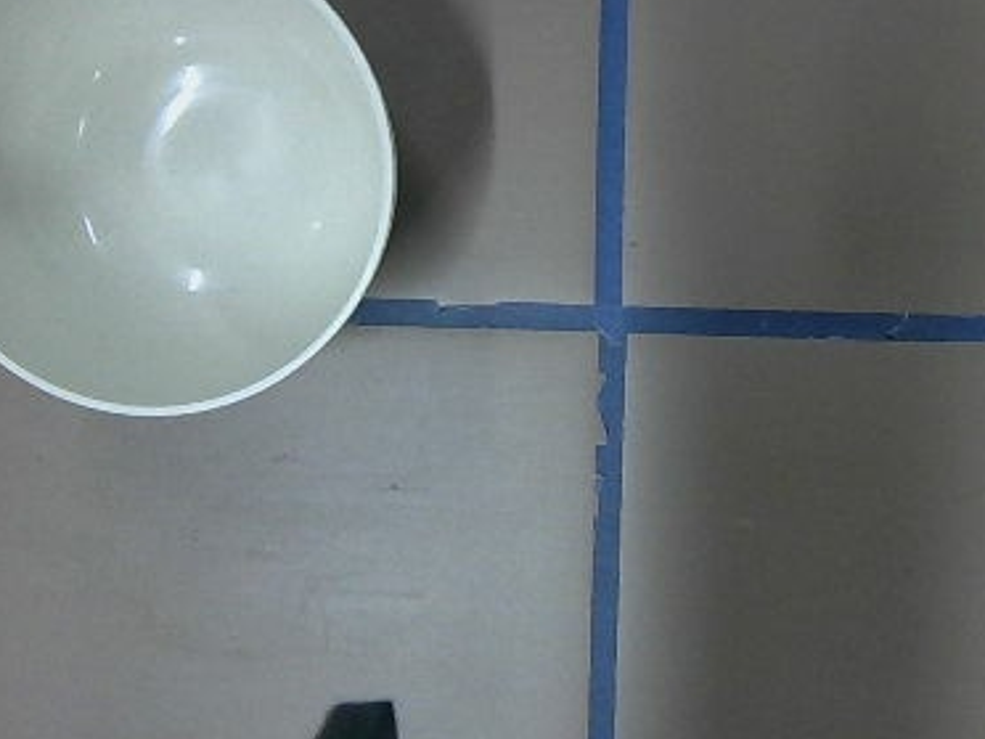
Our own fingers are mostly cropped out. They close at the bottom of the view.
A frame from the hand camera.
Q: Ignoring left-right and up-down, how far ahead of the fingers along the tool axis is the bowl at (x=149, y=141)?
A: 28.9 cm
Q: What's the horizontal offset of the bowl from the tool tip in this view?
A: left 20.2 cm
